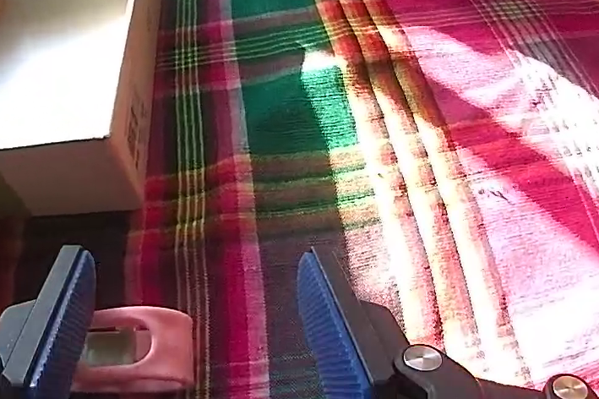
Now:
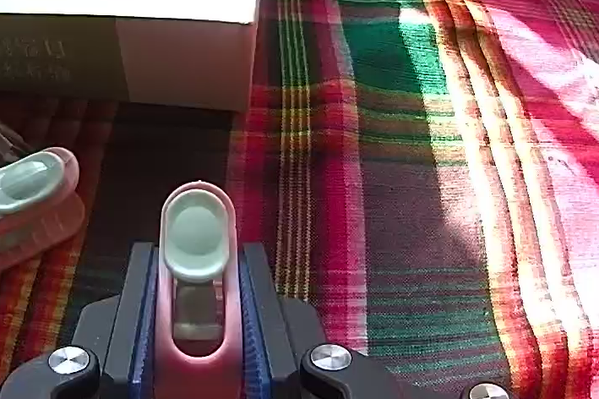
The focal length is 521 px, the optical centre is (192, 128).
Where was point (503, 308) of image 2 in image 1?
hidden
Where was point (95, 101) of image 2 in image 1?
[6, 218]
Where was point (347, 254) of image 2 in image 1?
[248, 344]
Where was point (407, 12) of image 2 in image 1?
[312, 56]
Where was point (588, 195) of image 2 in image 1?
[530, 224]
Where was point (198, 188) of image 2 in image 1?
hidden
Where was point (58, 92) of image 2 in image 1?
out of view
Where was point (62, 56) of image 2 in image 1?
out of view
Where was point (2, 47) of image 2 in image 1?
out of view
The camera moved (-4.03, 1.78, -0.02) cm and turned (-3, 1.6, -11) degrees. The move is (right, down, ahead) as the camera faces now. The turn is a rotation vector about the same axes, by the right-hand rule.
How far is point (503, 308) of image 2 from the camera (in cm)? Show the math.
In image 1: hidden, so can't triangulate
Estimated depth ≈ 11.6 cm
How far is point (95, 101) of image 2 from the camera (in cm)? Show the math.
In image 1: (6, 218)
Lens distortion: too large to triangulate
Estimated depth ≈ 16.6 cm
